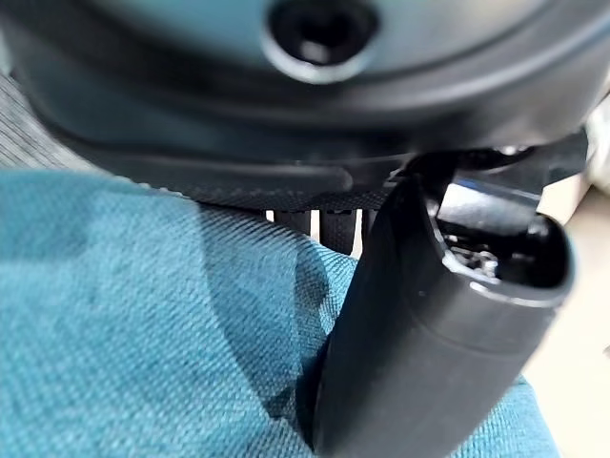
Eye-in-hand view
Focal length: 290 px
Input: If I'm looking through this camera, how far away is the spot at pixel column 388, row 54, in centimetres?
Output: 4.5
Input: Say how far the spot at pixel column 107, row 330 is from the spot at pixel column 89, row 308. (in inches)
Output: 0.3
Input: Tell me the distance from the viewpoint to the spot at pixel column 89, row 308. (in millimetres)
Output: 66
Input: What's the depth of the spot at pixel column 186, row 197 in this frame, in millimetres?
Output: 76
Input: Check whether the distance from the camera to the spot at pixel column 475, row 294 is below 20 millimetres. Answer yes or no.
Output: No
